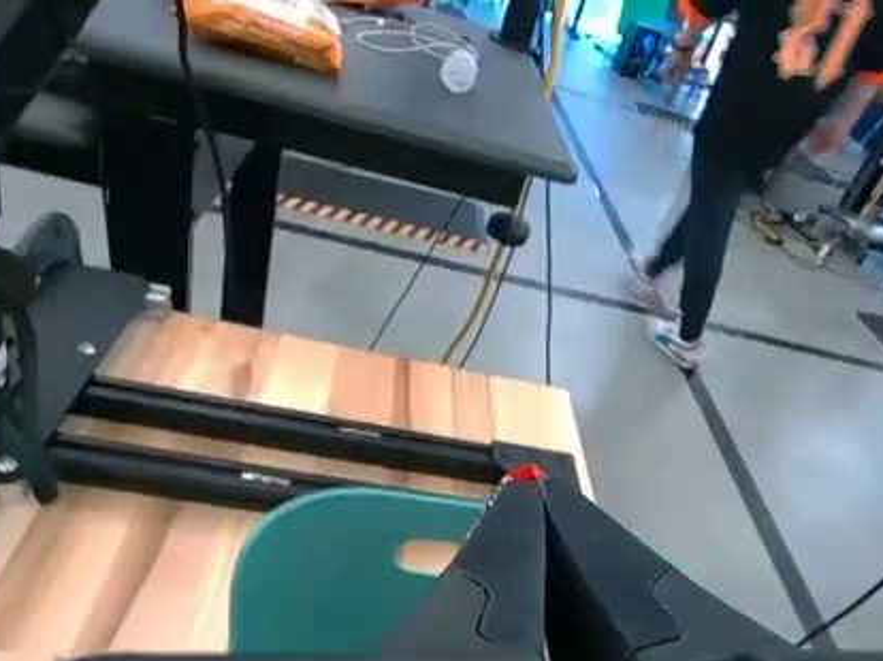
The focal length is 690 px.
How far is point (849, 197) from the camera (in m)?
4.13
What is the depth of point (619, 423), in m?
2.06
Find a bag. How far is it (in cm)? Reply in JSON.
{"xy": [286, 35], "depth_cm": 59.4}
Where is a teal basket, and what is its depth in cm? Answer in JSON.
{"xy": [325, 593], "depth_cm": 28.8}
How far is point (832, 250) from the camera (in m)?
3.91
